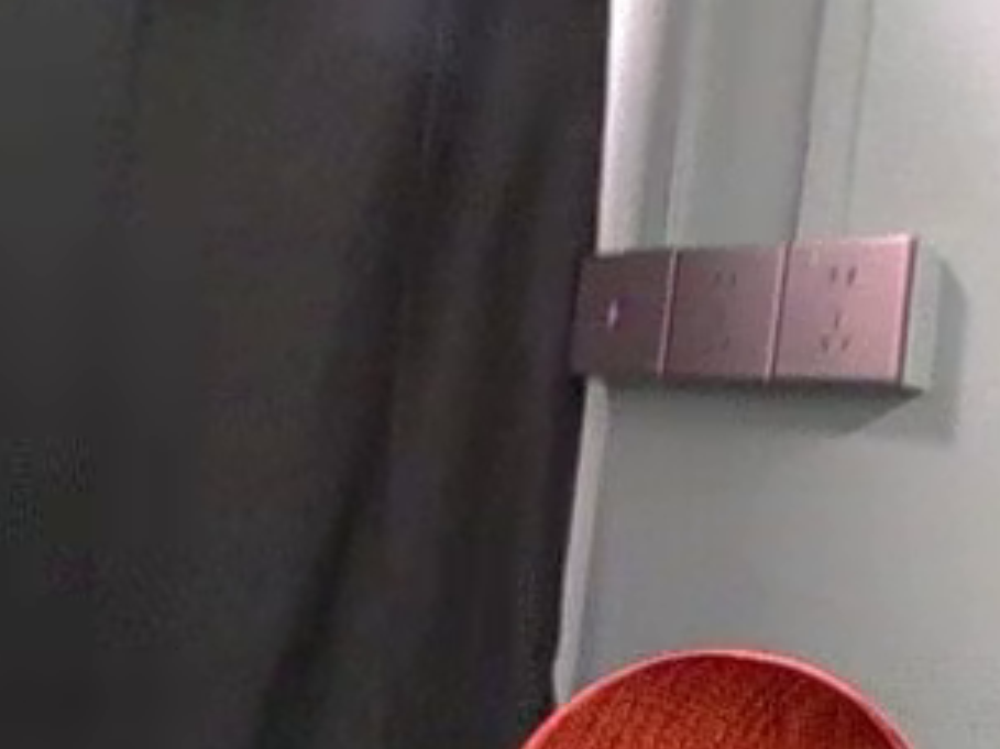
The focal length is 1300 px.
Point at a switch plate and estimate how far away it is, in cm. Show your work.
Location: (724, 318)
Endpoints: (716, 380), (731, 249)
Span in pixels = sqrt((731 - 716)^2 + (380 - 249)^2) = 132 px
Real span ≈ 8.6 cm
Distance from the camera = focal length * real span / span in pixels = 1300 * 8.6 / 132 = 84.7 cm
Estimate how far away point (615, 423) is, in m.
0.936
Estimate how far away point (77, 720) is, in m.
0.786
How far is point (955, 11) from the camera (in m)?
0.809
